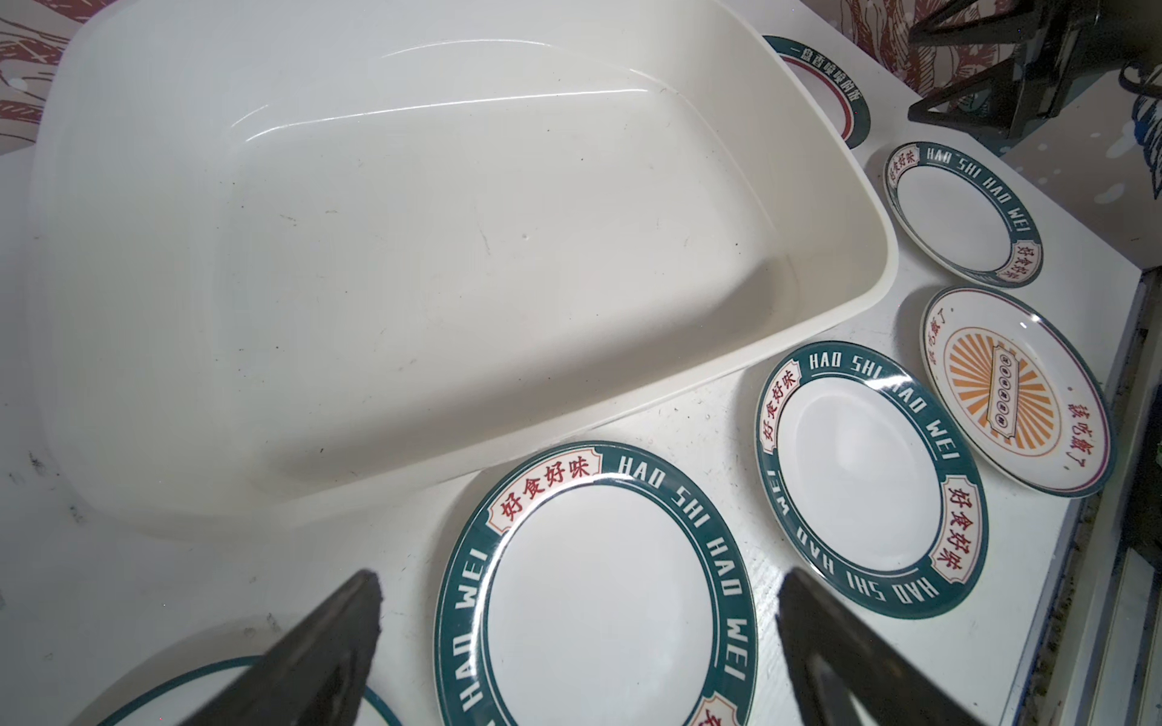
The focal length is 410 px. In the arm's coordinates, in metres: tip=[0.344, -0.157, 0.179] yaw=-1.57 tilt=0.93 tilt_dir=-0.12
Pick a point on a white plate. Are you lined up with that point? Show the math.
White plate: pixel (595, 613)
Going straight down, the gripper lands at: (529, 579)
Gap right in the image ≈ 0.038 m
Gap up in the image ≈ -0.017 m
Image right, in the arm's axes = (cos(yaw), sin(yaw)) = (cos(-1.57), sin(-1.57)) = (0.001, -1.000)
Image up, in the arm's axes = (-sin(yaw), cos(yaw)) = (1.000, 0.001)
Move = gap right * image right + gap up * image up = 0.038 * (0.001, -1.000) + (-0.017) * (1.000, 0.001) = (-0.017, -0.038) m
Target = tip + move = (0.344, -0.157) + (-0.017, -0.038) = (0.327, -0.195) m
Length of the move = sqrt((-0.017)^2 + (-0.038)^2) = 0.042 m
Lined up (within 0.02 m)? 0.042 >= 0.02, so no
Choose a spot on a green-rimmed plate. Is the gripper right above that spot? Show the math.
Green-rimmed plate: pixel (865, 455)
Going straight down, the gripper lands at: (529, 579)
Gap right in the image ≈ 0.249 m
Gap up in the image ≈ 0.076 m
Image right, in the arm's axes = (cos(yaw), sin(yaw)) = (cos(-1.57), sin(-1.57)) = (0.001, -1.000)
Image up, in the arm's axes = (-sin(yaw), cos(yaw)) = (1.000, 0.001)
Move = gap right * image right + gap up * image up = 0.249 * (0.001, -1.000) + 0.076 * (1.000, 0.001) = (0.076, -0.249) m
Target = tip + move = (0.344, -0.157) + (0.076, -0.249) = (0.420, -0.406) m
Length of the move = sqrt(0.076^2 + (-0.249)^2) = 0.260 m
Lined up (within 0.02 m)? 0.260 >= 0.02, so no
